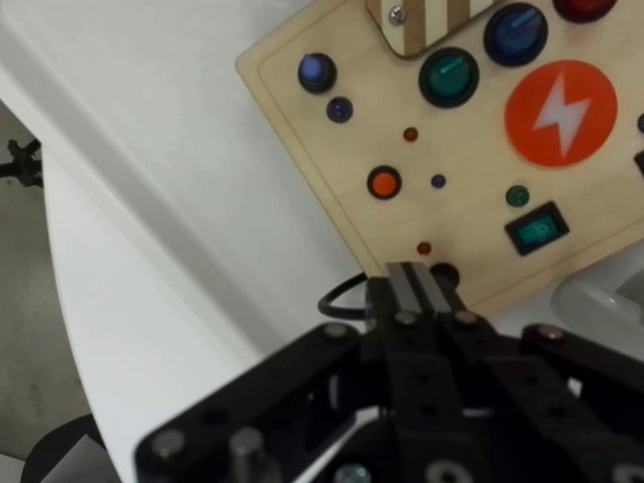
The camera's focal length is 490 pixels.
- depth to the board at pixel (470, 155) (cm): 19.8
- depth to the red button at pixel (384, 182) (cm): 19.9
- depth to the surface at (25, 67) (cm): 23.8
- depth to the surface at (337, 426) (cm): 12.1
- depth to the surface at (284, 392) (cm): 9.8
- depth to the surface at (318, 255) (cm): 25.0
